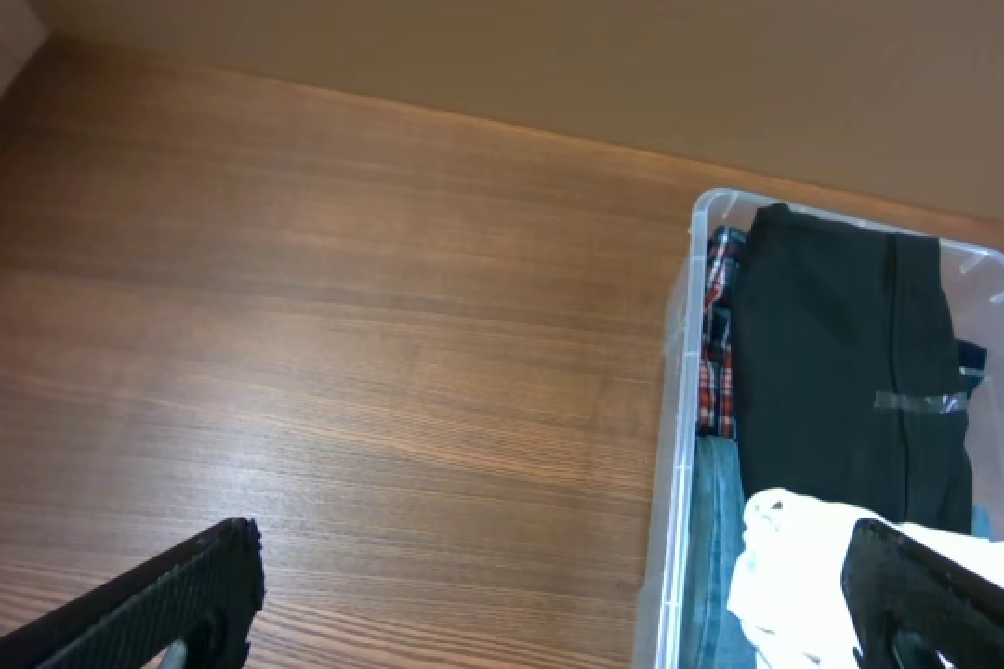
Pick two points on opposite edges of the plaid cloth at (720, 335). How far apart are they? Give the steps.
True size ≈ 16.6 cm
Opposite edges: (715, 435), (727, 227)
Apparent size = √((727 - 715)² + (435 - 227)²) = 208 px
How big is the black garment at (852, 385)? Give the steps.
True size ≈ 20.2 cm
Opposite edges: (852, 227), (852, 502)
Apparent size = 502 - 227 = 275 px
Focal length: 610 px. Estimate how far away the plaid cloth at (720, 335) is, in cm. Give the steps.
Distance = focal length × true size / apparent size = 610 × 16.6 / 208 = 48.7 cm
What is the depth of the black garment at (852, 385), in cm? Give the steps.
Distance = focal length × true size / apparent size = 610 × 20.2 / 275 = 44.8 cm
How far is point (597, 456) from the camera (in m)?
0.512
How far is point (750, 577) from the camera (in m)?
0.377
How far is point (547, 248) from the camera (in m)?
0.598
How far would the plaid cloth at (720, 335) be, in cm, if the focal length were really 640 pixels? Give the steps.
Distance = focal length × true size / apparent size = 640 × 16.6 / 208 = 51.1 cm
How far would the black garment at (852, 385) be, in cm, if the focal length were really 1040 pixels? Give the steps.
Distance = focal length × true size / apparent size = 1040 × 20.2 / 275 = 76.4 cm
